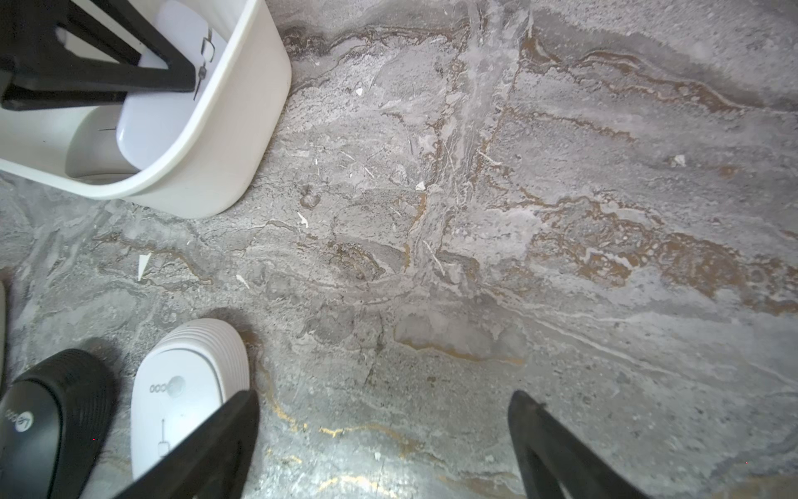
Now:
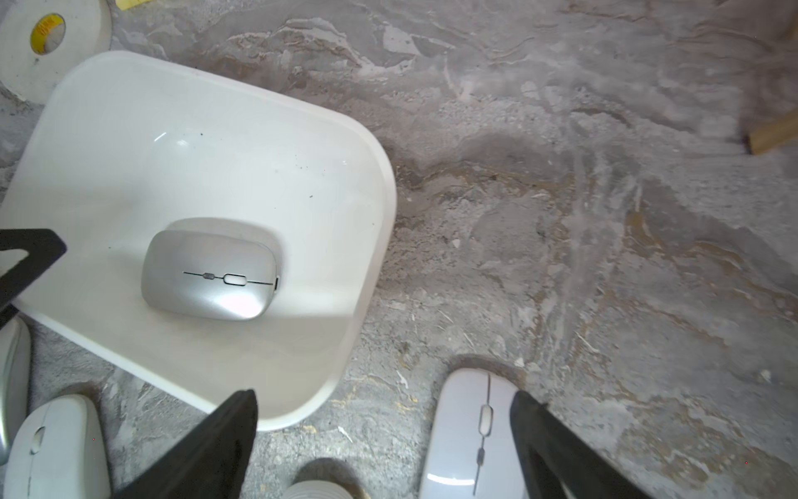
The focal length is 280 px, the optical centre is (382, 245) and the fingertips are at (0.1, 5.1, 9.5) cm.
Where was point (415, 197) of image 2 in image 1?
[322, 61]
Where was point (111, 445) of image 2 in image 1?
[13, 325]
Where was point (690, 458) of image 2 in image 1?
[607, 254]
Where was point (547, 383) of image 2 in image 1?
[448, 201]
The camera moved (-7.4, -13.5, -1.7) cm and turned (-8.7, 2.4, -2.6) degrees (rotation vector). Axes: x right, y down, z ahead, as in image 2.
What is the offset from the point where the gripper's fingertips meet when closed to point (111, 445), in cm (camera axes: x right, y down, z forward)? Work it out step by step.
In image 1: (13, 325)
Lens distortion: small
Corrected for the turn = (13, 325) rotated by (8.7, -2.4, 2.6) degrees = (-12, 267)
Parallax in y = 267 − 445 = -178 px
Pixels from centre = 267 − 245 = 22 px
Depth = (focal length × move down − pixels from centre × move ahead) ÷ parallax = (280 × (-13.5) − 22 × (-1.7)) ÷ (-178) = (-3780 − (-37.4)) ÷ (-178) = -3742.6 ÷ (-178) = 21.0 cm
Right of the camera ≈ -20.4 cm
Down from the camera ≈ 14.1 cm
Offset = (right, down, depth) − fingertips = (-20.4, 14.1, 21.0) − (0.1, 5.1, 9.5) = (-20.5, 9.0, 11.5) cm
Between the fingers? no
